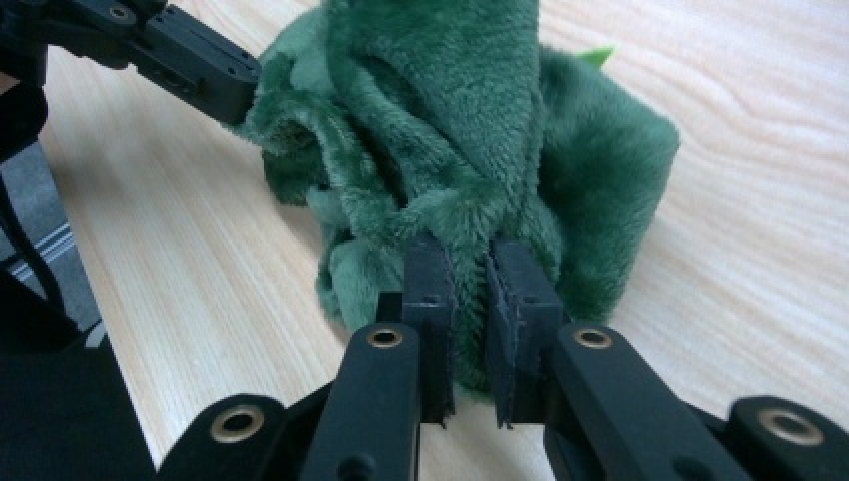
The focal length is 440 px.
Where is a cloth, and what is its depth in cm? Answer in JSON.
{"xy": [441, 129], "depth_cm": 10.0}
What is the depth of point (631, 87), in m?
0.190
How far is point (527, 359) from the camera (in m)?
0.073
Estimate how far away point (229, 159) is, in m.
0.222
